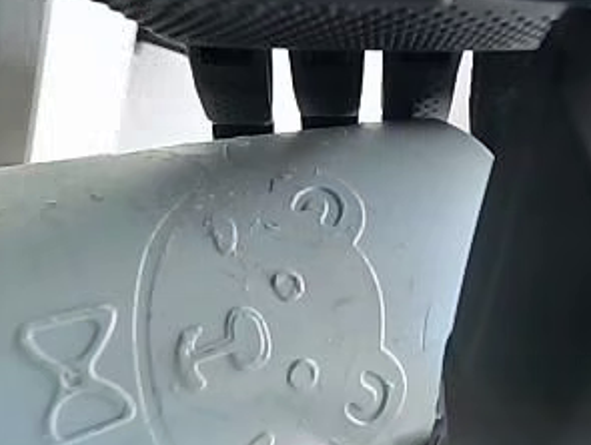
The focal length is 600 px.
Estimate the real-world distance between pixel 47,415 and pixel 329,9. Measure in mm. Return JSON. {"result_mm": 64}
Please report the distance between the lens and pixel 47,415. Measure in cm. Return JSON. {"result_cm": 8.4}
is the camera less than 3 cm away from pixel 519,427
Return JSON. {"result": false}
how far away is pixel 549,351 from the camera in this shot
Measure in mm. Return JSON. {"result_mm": 59}
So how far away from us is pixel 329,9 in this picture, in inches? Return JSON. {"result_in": 2.7}
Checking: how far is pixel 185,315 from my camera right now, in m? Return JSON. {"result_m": 0.089}
